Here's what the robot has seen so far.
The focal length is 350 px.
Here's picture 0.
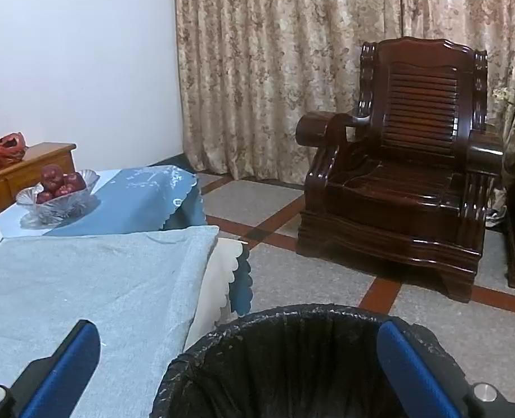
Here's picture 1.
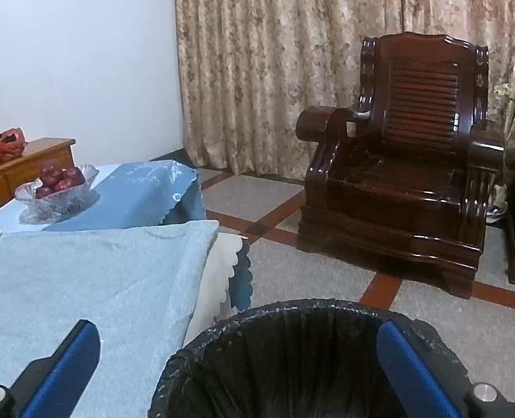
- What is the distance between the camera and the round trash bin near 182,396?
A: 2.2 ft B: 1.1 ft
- B: 1.1 ft
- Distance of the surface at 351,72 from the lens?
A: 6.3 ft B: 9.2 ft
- A: 6.3 ft
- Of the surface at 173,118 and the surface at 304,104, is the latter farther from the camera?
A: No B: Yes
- A: No
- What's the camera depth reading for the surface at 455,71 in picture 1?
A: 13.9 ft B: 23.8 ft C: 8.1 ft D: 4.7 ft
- D: 4.7 ft
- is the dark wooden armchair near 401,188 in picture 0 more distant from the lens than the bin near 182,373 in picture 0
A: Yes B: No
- A: Yes
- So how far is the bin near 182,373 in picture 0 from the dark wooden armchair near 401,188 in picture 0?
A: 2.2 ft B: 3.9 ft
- B: 3.9 ft
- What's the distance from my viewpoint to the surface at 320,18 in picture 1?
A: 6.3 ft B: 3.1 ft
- A: 6.3 ft
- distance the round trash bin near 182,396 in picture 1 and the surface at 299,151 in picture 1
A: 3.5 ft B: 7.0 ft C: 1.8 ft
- B: 7.0 ft
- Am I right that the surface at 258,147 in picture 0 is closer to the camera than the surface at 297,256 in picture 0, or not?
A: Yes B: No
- B: No
